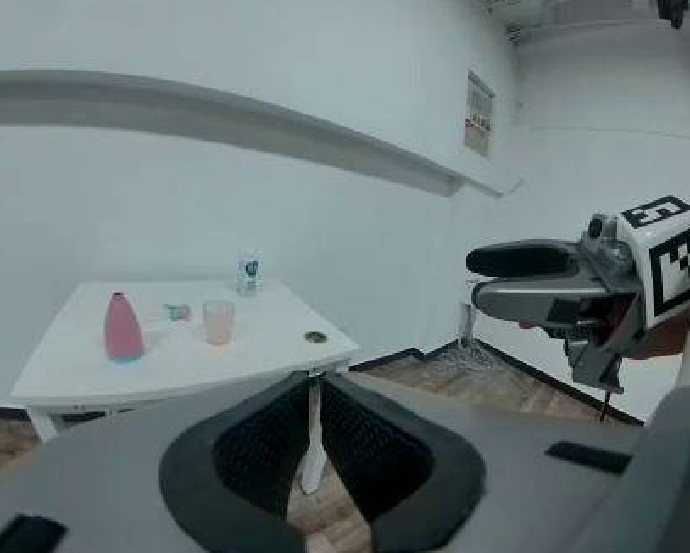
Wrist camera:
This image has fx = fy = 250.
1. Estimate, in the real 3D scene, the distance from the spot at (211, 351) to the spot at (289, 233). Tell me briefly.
Straight-line distance, the spot at (211, 351) to the spot at (289, 233): 70.9cm.
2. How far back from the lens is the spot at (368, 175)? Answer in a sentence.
As far as I can tell, the spot at (368, 175) is 132.7cm from the camera.
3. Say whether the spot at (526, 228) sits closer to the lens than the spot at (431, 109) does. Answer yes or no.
No.
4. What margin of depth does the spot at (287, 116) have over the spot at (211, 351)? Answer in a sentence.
The additional distance from the camera to the spot at (287, 116), beyond the spot at (211, 351), is 35.4cm.
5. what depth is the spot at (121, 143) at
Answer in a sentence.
The range from the camera to the spot at (121, 143) is 65.1cm.
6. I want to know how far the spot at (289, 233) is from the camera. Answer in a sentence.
The spot at (289, 233) has a depth from the camera of 116.0cm.
